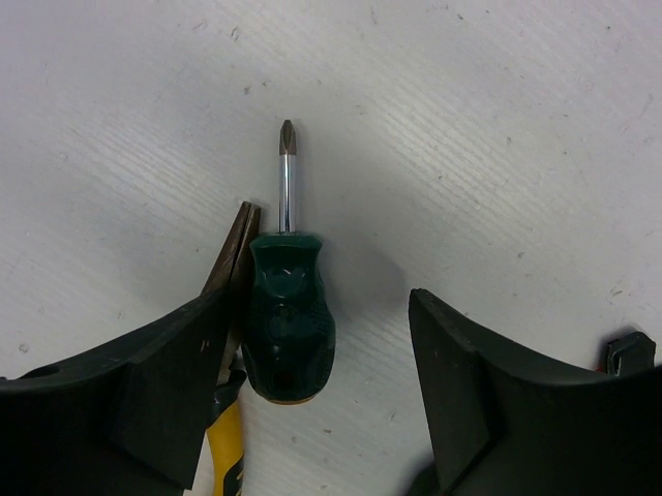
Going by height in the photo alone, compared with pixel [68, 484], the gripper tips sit higher.
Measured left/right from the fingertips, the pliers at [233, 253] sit 31 millimeters to the left.
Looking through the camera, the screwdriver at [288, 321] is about 133 millimeters away.
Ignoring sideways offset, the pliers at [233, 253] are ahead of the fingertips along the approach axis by 11 millimeters.
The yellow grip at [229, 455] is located 78 millimeters from the end effector's fingertips.
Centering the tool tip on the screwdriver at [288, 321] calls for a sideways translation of 9 millimeters to the left.
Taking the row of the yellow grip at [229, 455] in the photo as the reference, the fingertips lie above it.
